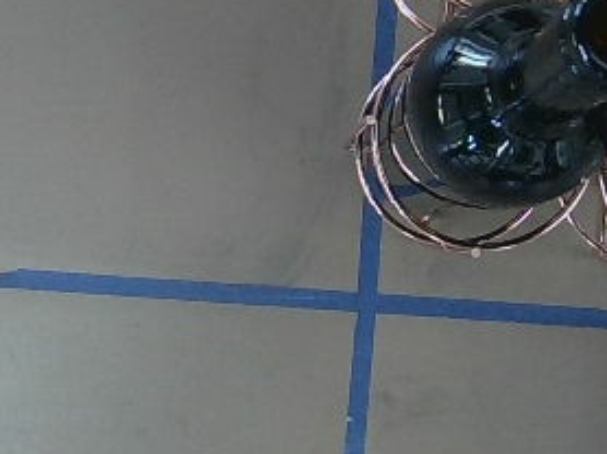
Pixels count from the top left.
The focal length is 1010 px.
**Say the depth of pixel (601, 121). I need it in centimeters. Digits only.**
33.1

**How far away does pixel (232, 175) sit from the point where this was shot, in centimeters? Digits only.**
49.8

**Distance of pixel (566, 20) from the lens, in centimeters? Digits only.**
25.1

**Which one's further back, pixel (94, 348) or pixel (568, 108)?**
pixel (94, 348)

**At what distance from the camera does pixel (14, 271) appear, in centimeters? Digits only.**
49.5

